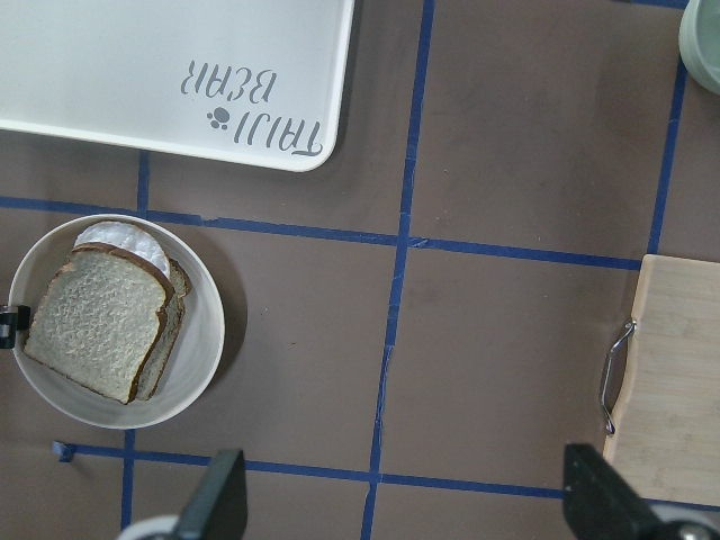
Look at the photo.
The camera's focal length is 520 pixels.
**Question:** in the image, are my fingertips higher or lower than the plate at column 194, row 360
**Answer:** Lower.

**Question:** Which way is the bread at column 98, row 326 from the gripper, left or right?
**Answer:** Left.

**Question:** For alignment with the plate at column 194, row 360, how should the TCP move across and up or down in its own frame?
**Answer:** Left 17.2 cm; down 6.4 cm.

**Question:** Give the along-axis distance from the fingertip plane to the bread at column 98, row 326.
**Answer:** Roughly 29.7 cm.

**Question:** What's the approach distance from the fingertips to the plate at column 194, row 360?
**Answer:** Roughly 32.8 cm.

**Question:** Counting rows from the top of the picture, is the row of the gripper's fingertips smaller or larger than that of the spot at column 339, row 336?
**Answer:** Larger.

